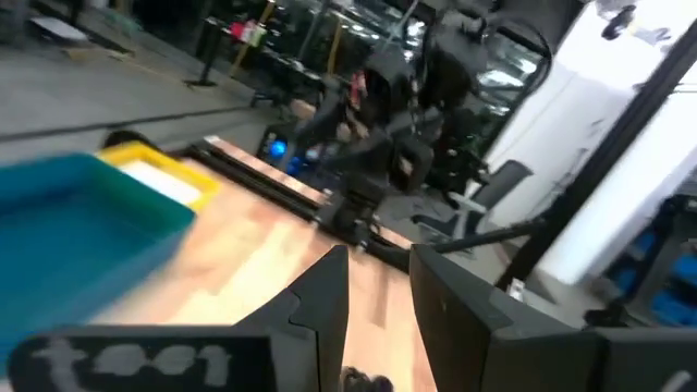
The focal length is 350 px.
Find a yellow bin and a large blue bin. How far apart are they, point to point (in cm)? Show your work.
Yellow bin: pixel (163, 173), depth ≈ 57.8 cm
Large blue bin: pixel (93, 229), depth ≈ 45.1 cm
Offset in the image plane ≈ 8.5 cm
Depth offset = 57.8 − 45.1 = 12.7 cm
Total distance = √(offset in the image plane² + depth offset²) = √(8.5² + 12.7²) = 15.3 cm
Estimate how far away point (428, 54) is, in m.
0.402
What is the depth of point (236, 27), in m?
4.361
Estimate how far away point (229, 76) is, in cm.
476.8
